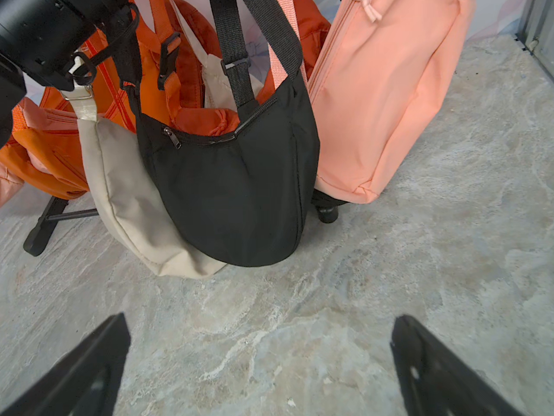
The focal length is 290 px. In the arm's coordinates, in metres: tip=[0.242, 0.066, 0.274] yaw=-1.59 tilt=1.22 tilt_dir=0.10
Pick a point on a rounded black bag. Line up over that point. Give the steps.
Rounded black bag: pixel (232, 184)
Where the gripper would land: (351, 411)
Offset right in the picture ≈ -0.088 m
Offset up in the picture ≈ 0.185 m
Picture right, in the arm's axes = (cos(yaw), sin(yaw)) = (cos(-1.59), sin(-1.59)) = (-0.019, -1.000)
Picture up, in the arm's axes = (-sin(yaw), cos(yaw)) = (1.000, -0.019)
Move = offset right * picture right + offset up * picture up = -0.088 * (-0.019, -1.000) + 0.185 * (1.000, -0.019) = (0.187, 0.084) m
Goal = tip + move = (0.242, 0.066) + (0.187, 0.084) = (0.429, 0.150) m
Length of the move = sqrt(0.187^2 + 0.084^2) = 0.205 m
Lined up to begin with (within 0.02 m)? 0.205 >= 0.02, so no
